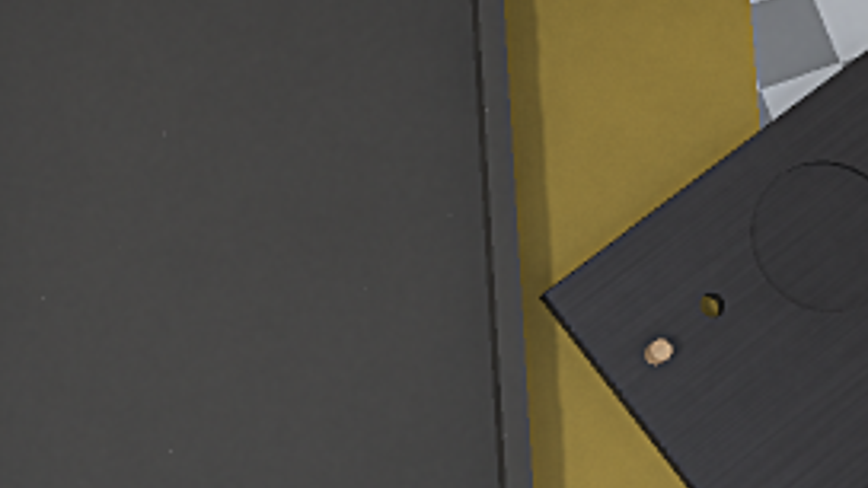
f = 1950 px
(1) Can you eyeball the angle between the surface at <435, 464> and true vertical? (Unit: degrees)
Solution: 90 deg
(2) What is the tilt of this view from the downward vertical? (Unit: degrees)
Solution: 12 deg
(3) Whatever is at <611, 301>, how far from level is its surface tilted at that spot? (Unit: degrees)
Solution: 0 deg
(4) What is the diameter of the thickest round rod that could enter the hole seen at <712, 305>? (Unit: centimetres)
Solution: 0.8 cm
